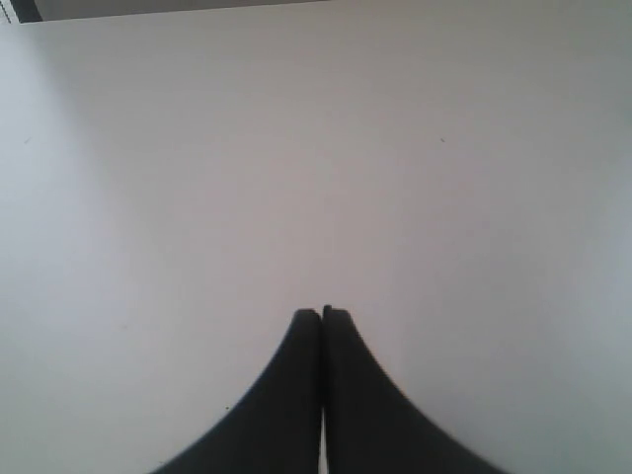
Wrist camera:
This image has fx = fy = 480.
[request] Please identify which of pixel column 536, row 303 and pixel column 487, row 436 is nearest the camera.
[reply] Of pixel column 536, row 303 and pixel column 487, row 436, the one in front from the camera's view is pixel column 487, row 436.
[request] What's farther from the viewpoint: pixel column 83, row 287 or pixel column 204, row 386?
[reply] As for pixel column 83, row 287 and pixel column 204, row 386, the farther away is pixel column 83, row 287.
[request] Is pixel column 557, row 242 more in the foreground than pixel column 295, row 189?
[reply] Yes.
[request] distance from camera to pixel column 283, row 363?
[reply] From the viewpoint of this photo, pixel column 283, row 363 is 9.0 cm away.
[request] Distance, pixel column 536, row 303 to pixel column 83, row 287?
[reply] The Euclidean distance from pixel column 536, row 303 to pixel column 83, row 287 measures 27.1 cm.
